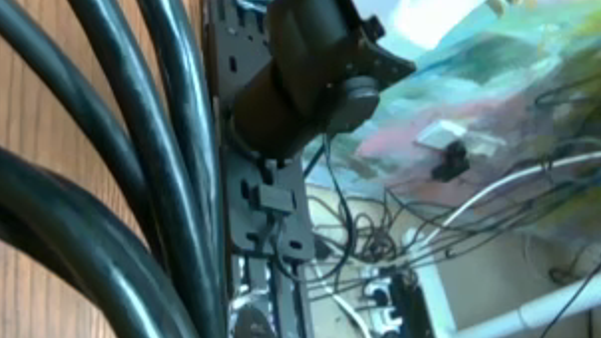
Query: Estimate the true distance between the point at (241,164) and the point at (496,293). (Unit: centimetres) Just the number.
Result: 179
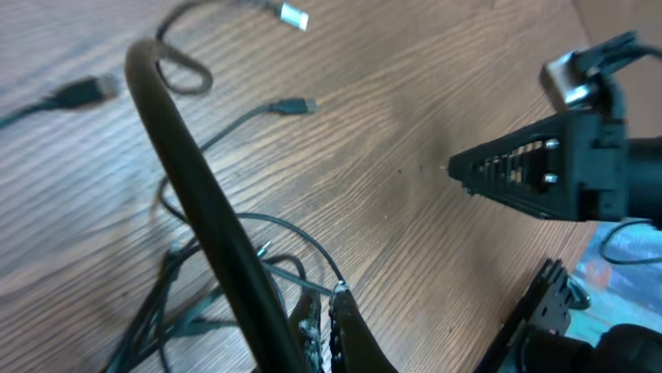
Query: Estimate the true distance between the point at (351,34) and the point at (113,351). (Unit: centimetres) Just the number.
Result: 36
